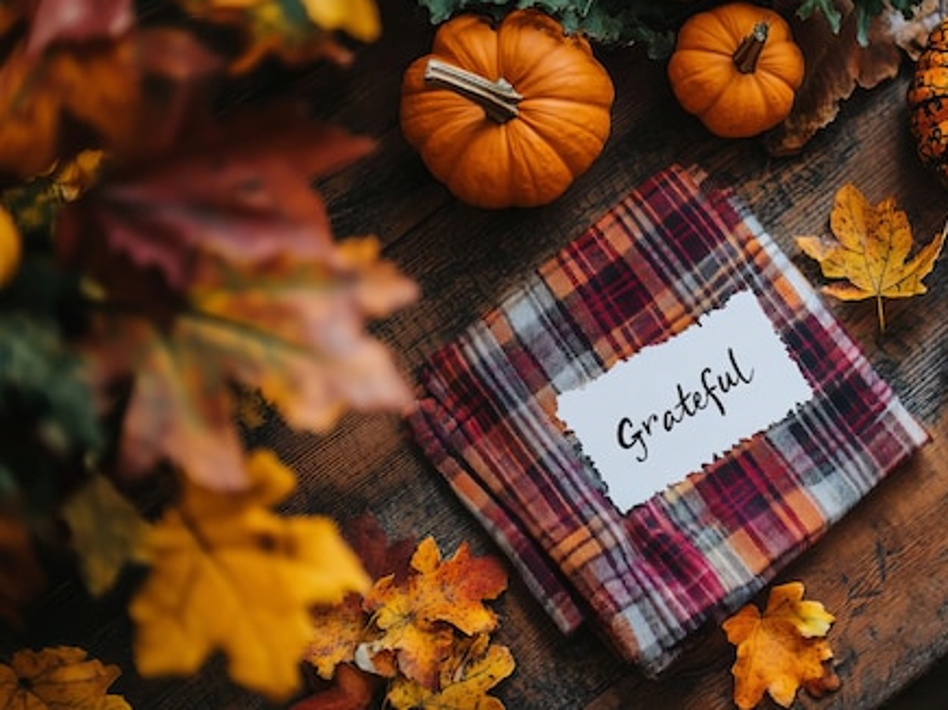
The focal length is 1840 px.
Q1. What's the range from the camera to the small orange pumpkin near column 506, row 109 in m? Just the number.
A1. 0.810

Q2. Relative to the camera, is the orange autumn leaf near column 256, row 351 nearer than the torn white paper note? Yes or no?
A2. yes

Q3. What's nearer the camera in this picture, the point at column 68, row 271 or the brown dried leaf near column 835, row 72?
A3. point at column 68, row 271

